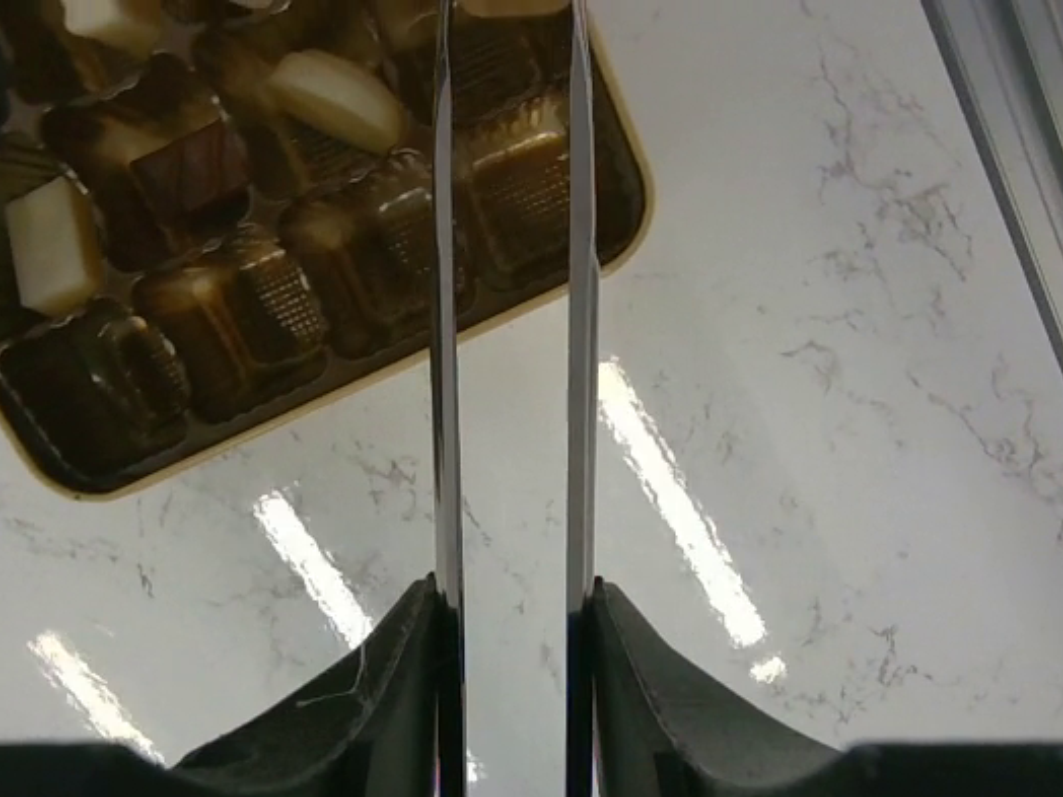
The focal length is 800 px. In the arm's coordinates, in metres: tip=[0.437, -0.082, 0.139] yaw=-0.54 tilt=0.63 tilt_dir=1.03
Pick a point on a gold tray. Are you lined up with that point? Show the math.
Gold tray: pixel (238, 313)
Going straight down, the gripper lands at: (519, 462)
Gap right in the image ≈ -0.087 m
Gap up in the image ≈ 0.050 m
Image right, in the arm's axes = (cos(yaw), sin(yaw)) = (cos(-0.54), sin(-0.54)) = (0.858, -0.514)
Image up, in the arm's axes = (-sin(yaw), cos(yaw)) = (0.514, 0.858)
Move = gap right · image right + gap up · image up = -0.087 · (0.858, -0.514) + 0.050 · (0.514, 0.858) = (-0.049, 0.088) m
Goal = tip + move = (0.437, -0.082) + (-0.049, 0.088) = (0.388, 0.006) m
Length of the move = √((-0.049)² + 0.088²) = 0.101 m
Lined up (within 0.02 m)? 0.101 ≥ 0.02, so no
